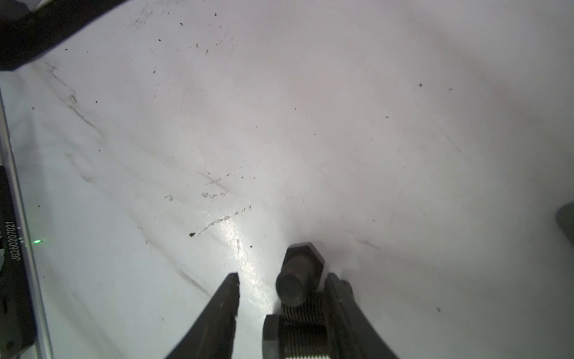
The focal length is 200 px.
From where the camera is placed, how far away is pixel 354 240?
4.84 inches

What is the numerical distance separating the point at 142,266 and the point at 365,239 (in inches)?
6.73

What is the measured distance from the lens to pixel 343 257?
4.86 inches

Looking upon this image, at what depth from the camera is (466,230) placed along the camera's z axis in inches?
4.27

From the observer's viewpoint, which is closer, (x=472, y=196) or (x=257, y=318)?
(x=472, y=196)

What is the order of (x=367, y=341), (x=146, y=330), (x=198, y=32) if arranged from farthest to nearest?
(x=198, y=32) > (x=146, y=330) > (x=367, y=341)

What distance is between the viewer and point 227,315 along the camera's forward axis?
79mm

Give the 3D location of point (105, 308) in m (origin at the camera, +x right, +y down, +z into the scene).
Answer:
(-0.147, 0.104, 0.167)

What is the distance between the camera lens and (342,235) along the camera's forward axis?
4.92 inches

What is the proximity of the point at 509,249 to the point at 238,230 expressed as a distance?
0.502ft

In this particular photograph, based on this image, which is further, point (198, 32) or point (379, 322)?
point (198, 32)

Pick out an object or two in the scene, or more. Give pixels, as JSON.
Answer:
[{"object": "black screws", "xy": [302, 259]}]

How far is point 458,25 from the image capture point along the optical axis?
0.402 feet

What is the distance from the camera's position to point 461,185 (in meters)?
0.11

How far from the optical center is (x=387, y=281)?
0.380 ft

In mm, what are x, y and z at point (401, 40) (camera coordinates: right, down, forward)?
(78, -81, 130)

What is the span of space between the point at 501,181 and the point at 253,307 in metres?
0.16

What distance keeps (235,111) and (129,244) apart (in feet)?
0.45
